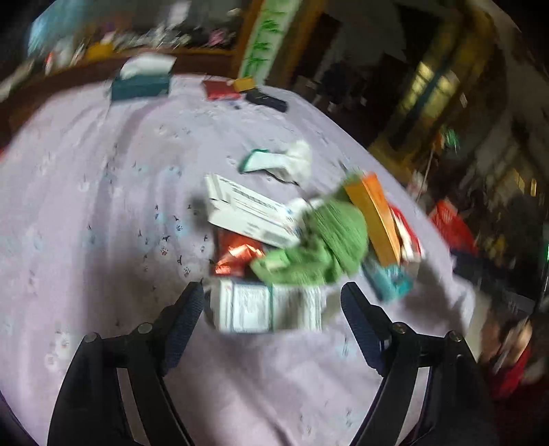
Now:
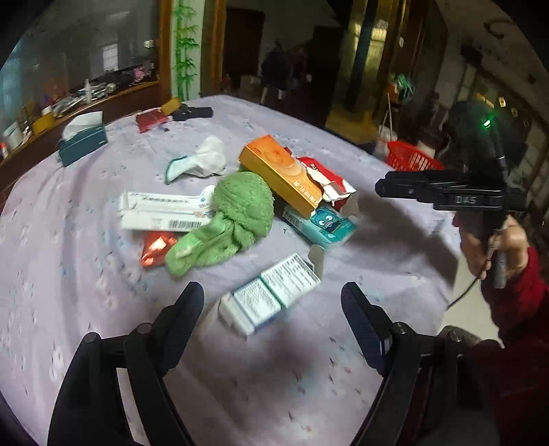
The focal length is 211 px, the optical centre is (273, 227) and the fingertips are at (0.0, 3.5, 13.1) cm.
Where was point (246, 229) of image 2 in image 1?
[340, 264]
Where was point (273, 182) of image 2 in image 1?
[373, 225]
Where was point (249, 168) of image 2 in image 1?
[354, 202]
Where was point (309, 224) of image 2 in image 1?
[383, 273]
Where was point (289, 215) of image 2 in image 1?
[368, 258]
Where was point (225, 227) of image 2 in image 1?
[326, 258]
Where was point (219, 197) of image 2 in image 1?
[325, 225]
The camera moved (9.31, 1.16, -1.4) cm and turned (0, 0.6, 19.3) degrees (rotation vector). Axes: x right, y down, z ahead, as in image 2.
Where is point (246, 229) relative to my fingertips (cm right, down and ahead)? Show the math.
Match in image 1: (340, 264)
Lens distortion: small
Without the rotation = (340, 264) rotated by (0, -0.6, -19.3) degrees = (346, 240)
Parallax in x = 346 - 246 = 100 px
Pixels from centre = 346 - 273 = 73 px
Depth = (focal length · move right - pixels from centre · move ahead) / parallax = (211 · 9.31 - 73 · (-1.4)) / 100 = (1964.41 - (-102.2)) / 100 = 2066.61 / 100 = 20.7 cm
Right of the camera = (x - centre x) · depth / focal length = (246 - 273) · 20.7 / 211 = -2.6 cm
Down from the camera = (y - centre y) · depth / focal length = (229 - 227) · 20.7 / 211 = 0.2 cm
From the fingertips = (right, down, depth) - fingertips = (-2.6, 0.2, 20.7) - (0.0, 3.5, 13.1) = (-2.6, -3.3, 7.6) cm
Would the fingertips close on that exact spot? no
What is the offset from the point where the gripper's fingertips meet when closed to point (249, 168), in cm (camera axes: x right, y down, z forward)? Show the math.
Match in image 1: (354, 202)
Lens distortion: small
Without the rotation = (354, 202) rotated by (0, -0.6, -19.3) degrees = (339, 177)
Parallax in x = 339 - 249 = 90 px
Pixels from centre = 339 - 273 = 66 px
Depth = (focal length · move right - pixels from centre · move ahead) / parallax = (211 · 9.31 - 66 · (-1.4)) / 90 = (1964.41 - (-92.4)) / 90 = 2056.81 / 90 = 22.9 cm
Right of the camera ≈ -2.6 cm
Down from the camera ≈ -6.6 cm
From the fingertips = (right, down, depth) - fingertips = (-2.6, -6.6, 22.9) - (0.0, 3.5, 13.1) = (-2.6, -10.1, 9.8) cm
Would the fingertips close on that exact spot? no
